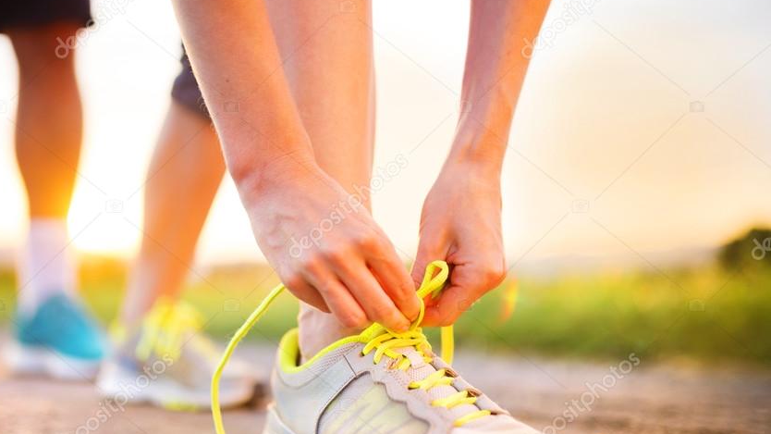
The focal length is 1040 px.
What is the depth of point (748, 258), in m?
1.751
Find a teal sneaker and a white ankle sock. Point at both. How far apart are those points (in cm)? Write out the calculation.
Teal sneaker: at (58, 341), depth: about 139.9 cm
White ankle sock: at (45, 263), depth: about 140.3 cm
Offset across the image: about 10.7 cm
Depth offset = 140.3 - 139.9 = 0.4 cm
Distance = sqrt(offset across the image^2 + depth offset^2) = sqrt(10.7^2 + 0.4^2) = 10.7 cm
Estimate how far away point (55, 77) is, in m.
1.381
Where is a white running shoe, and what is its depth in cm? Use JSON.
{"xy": [409, 432], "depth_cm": 76.7}
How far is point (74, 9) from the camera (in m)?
1.329
